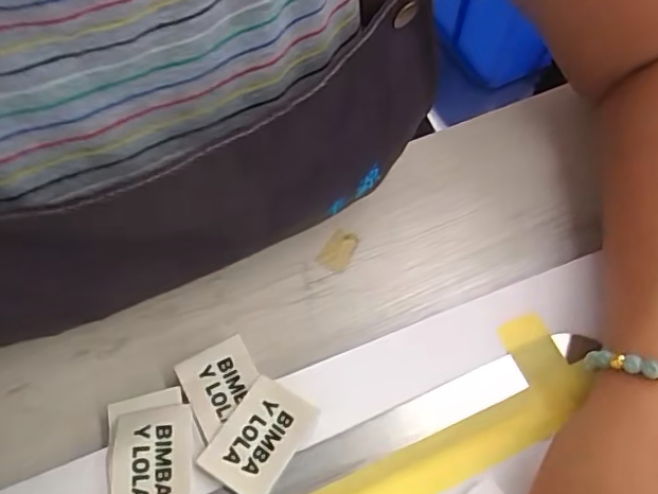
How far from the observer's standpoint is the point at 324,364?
1.031ft

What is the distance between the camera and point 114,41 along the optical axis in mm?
209

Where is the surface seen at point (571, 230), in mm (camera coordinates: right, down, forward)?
(141, -9, 342)

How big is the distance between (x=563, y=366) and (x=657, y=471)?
0.074 metres

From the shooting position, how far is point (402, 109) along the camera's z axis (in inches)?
11.01

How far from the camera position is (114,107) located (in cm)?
22.1

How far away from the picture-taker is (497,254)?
1.091 feet

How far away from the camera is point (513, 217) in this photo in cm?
34.3

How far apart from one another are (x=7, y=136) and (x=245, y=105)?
85mm

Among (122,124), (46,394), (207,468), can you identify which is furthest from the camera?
(46,394)

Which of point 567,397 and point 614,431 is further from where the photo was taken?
point 567,397

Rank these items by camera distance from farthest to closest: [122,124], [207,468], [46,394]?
1. [46,394]
2. [207,468]
3. [122,124]

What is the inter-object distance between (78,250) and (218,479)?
116 millimetres

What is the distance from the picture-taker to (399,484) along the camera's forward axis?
27.1cm

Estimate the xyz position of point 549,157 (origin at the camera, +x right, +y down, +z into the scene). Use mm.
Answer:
(136, -55, 363)

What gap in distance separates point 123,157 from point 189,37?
0.053 metres

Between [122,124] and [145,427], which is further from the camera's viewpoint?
[145,427]

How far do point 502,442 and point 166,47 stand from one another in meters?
0.221

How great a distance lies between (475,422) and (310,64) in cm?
18.3

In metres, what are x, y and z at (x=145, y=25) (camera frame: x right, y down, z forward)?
(-0.064, -0.077, 0.209)

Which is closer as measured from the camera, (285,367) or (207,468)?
(207,468)

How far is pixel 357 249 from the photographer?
1.118 ft

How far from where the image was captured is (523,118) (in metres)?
0.370
